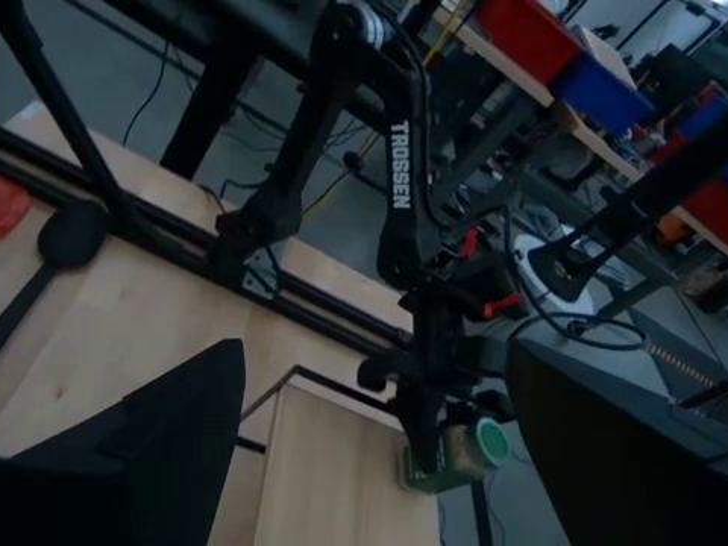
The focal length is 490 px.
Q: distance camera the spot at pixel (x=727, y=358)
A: about 435 cm
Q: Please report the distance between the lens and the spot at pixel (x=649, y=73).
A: about 360 cm
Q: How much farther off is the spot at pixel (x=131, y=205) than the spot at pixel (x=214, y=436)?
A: about 56 cm
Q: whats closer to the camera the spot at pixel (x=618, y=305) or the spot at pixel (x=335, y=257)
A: the spot at pixel (x=335, y=257)
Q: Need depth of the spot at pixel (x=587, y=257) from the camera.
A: about 181 cm
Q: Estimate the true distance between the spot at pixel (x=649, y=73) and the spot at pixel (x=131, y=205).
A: about 398 cm
